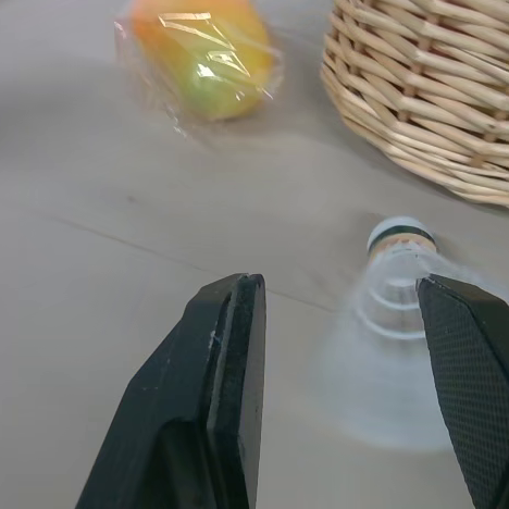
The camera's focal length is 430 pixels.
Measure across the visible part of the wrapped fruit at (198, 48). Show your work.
Physical size ≈ 8.1 cm
Edges: (142, 91), (253, 8)
Apparent size = √((253 - 142)² + (91 - 8)²) = 139 px
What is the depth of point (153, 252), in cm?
17.2
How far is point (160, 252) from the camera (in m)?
0.17
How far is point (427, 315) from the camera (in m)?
0.10
